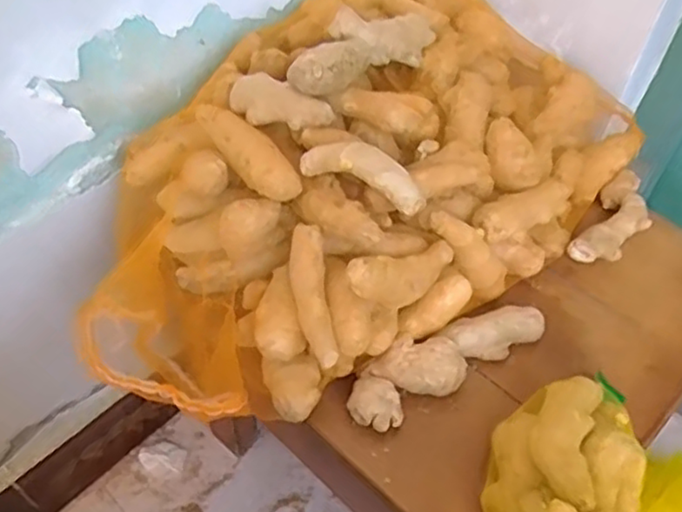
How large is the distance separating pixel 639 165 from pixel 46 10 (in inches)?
26.15

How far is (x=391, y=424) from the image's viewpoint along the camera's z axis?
1.501 ft

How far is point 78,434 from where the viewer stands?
75.7 cm

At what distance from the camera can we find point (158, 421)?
0.881m

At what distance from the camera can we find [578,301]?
21.19 inches

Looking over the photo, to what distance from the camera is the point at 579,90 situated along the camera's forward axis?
595 millimetres

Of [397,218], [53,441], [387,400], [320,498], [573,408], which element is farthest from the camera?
[320,498]

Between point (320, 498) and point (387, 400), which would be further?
point (320, 498)

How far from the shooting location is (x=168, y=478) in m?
0.853

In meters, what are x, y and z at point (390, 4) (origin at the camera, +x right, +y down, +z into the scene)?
(0.044, -0.225, 0.606)

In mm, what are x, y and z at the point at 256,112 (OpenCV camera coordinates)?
(-63, -106, 497)

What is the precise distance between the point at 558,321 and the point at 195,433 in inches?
21.34

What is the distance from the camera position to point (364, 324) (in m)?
0.444

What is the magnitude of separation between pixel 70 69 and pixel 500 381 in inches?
15.58

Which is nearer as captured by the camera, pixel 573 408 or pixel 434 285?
pixel 573 408

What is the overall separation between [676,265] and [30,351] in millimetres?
586

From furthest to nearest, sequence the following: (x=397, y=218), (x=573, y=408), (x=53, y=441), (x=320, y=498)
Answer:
(x=320, y=498) → (x=53, y=441) → (x=397, y=218) → (x=573, y=408)

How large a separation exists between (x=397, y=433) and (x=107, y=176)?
0.339 metres

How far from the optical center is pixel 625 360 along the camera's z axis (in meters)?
0.503

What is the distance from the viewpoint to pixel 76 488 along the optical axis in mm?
818

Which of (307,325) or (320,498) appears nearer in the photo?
(307,325)

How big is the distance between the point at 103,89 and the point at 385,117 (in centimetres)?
23.0

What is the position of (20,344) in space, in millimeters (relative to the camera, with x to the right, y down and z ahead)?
(-303, 84, 626)
